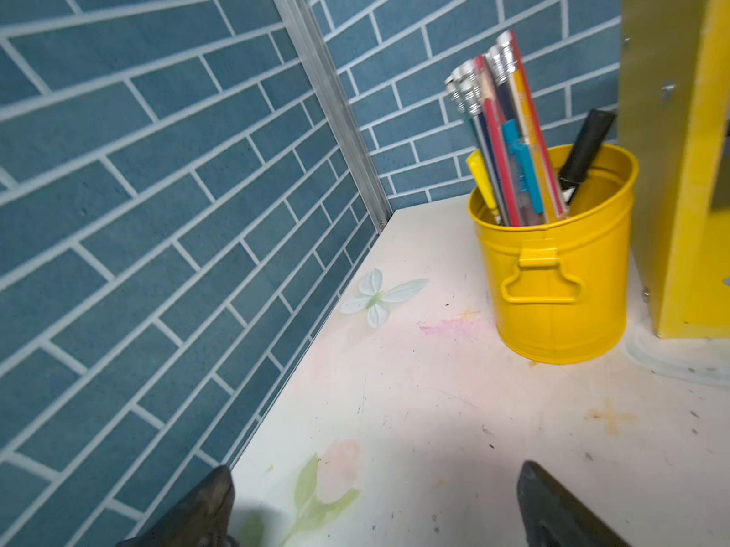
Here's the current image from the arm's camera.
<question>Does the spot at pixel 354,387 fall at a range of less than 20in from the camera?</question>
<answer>Yes</answer>
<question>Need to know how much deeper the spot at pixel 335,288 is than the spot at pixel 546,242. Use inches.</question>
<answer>About 14.4in</answer>
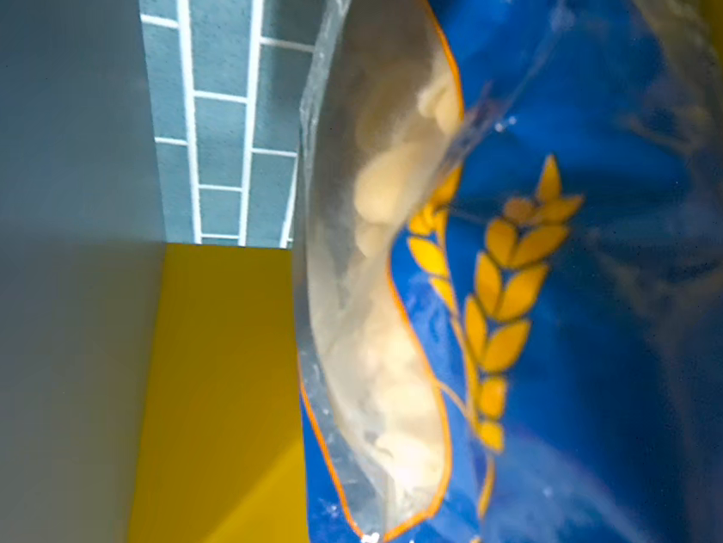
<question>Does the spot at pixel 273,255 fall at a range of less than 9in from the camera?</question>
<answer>No</answer>
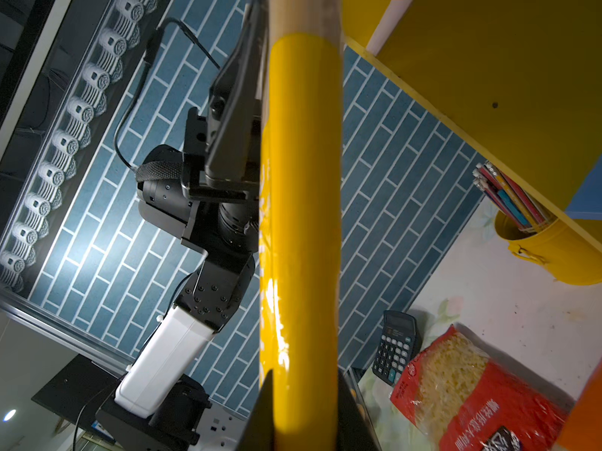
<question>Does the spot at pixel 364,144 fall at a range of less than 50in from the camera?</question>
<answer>Yes</answer>
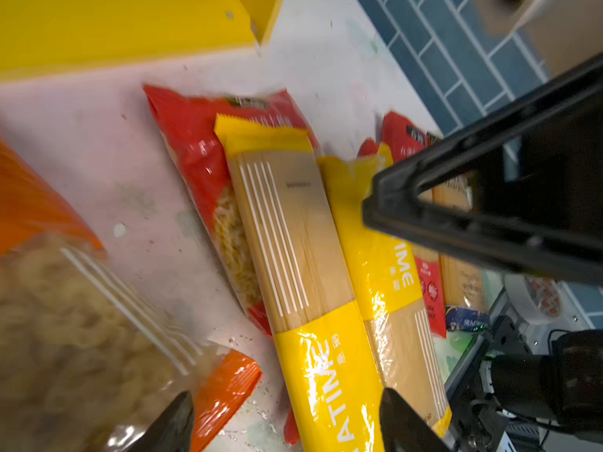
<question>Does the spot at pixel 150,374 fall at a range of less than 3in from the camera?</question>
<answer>No</answer>
